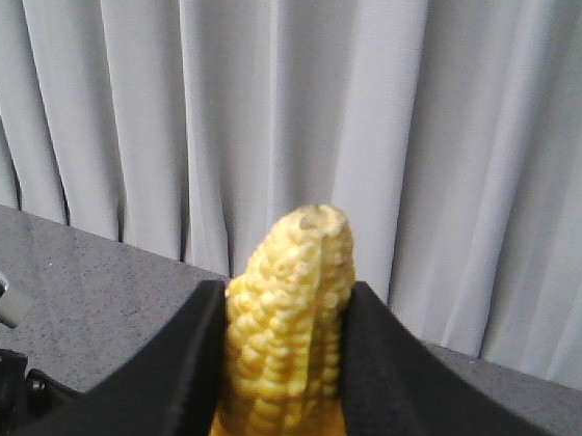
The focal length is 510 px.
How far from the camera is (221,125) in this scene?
721mm

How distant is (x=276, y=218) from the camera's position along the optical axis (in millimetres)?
731

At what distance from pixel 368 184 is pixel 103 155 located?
46.4 cm

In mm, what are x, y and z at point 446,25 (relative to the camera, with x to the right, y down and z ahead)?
(165, -205, 541)

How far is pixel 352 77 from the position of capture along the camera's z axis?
0.594 meters

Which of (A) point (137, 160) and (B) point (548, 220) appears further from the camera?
(A) point (137, 160)

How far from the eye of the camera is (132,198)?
2.772 feet

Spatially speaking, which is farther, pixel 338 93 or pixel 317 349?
pixel 338 93

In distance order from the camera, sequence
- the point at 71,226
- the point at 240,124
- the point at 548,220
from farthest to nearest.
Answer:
the point at 71,226 → the point at 240,124 → the point at 548,220

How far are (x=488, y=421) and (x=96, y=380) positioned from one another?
66.6 centimetres

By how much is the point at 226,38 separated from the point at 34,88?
1.270 ft

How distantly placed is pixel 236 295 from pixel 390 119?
1.693 feet

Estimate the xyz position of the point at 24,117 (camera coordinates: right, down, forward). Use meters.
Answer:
(-0.456, -0.172, 0.876)

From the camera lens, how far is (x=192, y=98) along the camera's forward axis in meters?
0.694

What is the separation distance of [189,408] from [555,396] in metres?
0.703

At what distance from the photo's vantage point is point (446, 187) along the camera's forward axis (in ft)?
2.046

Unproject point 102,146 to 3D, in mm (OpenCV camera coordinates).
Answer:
(-312, -118, 848)

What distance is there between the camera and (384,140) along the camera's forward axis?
60.8 centimetres

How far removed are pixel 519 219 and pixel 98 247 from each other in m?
0.673

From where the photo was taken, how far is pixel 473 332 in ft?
2.299

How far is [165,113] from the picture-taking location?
2.494 feet

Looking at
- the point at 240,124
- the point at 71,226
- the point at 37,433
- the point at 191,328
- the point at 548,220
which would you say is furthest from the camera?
the point at 71,226

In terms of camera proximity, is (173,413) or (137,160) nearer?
(173,413)
